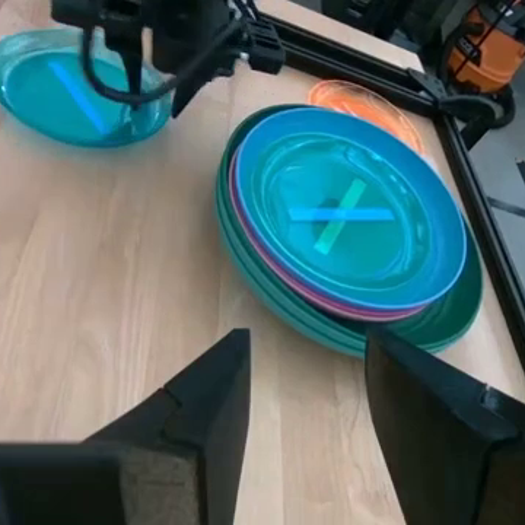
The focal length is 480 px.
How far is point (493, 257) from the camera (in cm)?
50.4
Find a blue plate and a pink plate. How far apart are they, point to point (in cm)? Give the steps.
Blue plate: at (350, 209), depth ~ 39.3 cm
Pink plate: at (382, 315), depth ~ 33.1 cm
Offset across the image ~ 8.2 cm
Depth offset = 39.3 - 33.1 = 6.2 cm
Straight-line distance = sqrt(offset across the image**2 + depth offset**2) = sqrt(8.2**2 + 6.2**2) = 10.3 cm
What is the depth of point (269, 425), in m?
0.32
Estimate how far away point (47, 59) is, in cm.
43.2
